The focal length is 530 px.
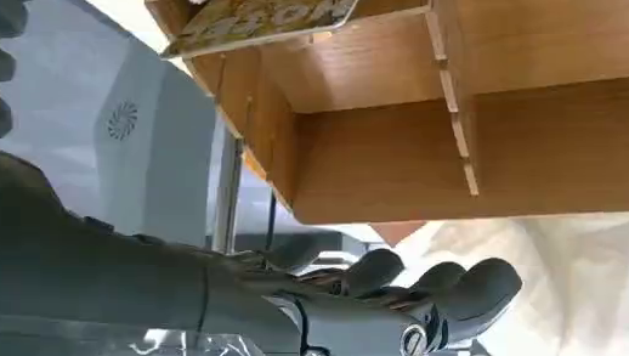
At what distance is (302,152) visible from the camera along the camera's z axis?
286mm

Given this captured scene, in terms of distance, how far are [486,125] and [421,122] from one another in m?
0.03

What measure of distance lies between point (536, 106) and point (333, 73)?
100mm

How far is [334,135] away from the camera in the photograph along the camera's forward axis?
0.28m

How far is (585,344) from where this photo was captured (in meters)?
0.65

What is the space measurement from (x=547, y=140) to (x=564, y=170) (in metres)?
0.02

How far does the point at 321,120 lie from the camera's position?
0.29 meters

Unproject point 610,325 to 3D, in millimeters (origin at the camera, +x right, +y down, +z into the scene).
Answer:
(375, 187, 642)

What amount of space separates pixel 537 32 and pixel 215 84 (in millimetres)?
141

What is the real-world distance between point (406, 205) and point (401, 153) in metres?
0.03

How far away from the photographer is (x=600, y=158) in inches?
8.77

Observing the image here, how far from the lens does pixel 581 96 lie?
234 mm

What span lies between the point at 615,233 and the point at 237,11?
2.196 feet

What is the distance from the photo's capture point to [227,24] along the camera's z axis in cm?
14.3

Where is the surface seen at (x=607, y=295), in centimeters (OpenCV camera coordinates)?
(37.5, 15.1, 64.6)

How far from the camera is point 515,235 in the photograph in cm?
66.5

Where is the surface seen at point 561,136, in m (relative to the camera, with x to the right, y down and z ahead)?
(0.114, -0.019, 0.232)

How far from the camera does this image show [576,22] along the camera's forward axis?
0.689 ft
